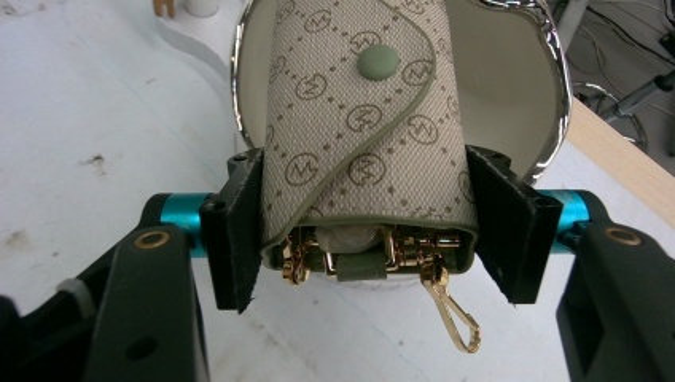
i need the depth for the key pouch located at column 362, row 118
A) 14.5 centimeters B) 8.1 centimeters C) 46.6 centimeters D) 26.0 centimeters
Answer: B) 8.1 centimeters
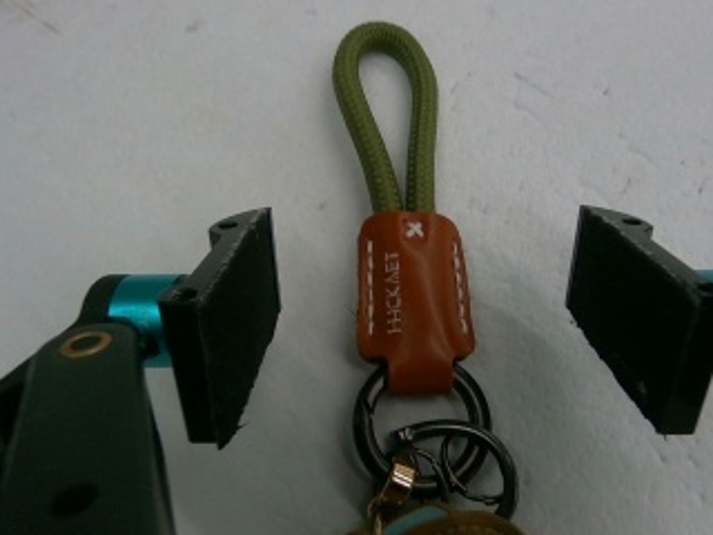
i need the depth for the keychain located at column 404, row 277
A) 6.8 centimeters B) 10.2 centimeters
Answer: B) 10.2 centimeters
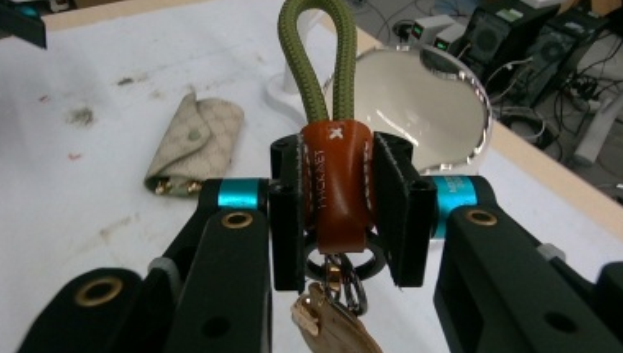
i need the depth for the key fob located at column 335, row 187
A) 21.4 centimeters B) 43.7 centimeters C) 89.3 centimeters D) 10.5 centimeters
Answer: D) 10.5 centimeters
